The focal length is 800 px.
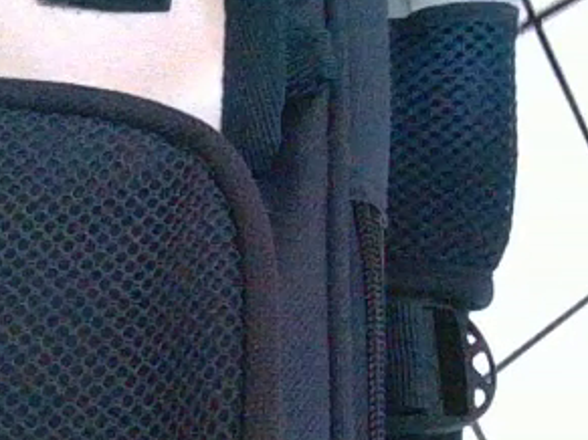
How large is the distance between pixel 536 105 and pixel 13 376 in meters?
0.246

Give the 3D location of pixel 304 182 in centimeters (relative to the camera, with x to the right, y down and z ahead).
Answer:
(0.2, -0.6, 13.3)

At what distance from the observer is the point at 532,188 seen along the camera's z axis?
300mm

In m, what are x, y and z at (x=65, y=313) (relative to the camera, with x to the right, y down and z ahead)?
(-0.031, 0.013, 0.106)

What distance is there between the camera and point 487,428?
280 mm

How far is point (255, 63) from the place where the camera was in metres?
0.139

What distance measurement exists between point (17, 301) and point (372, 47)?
0.273 ft

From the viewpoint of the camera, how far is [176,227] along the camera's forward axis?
4.31 inches

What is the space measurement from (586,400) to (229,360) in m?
0.237

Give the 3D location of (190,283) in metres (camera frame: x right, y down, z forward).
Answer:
(-0.014, 0.009, 0.106)

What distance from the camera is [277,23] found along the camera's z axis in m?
0.140

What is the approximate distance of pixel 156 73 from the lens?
0.450 ft

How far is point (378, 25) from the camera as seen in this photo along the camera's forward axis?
0.156 m

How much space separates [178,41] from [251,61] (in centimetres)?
1.3

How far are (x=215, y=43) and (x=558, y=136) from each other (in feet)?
0.661

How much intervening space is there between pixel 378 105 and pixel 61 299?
7.2 cm

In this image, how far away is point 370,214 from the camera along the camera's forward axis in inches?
5.55

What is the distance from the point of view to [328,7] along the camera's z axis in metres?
0.149
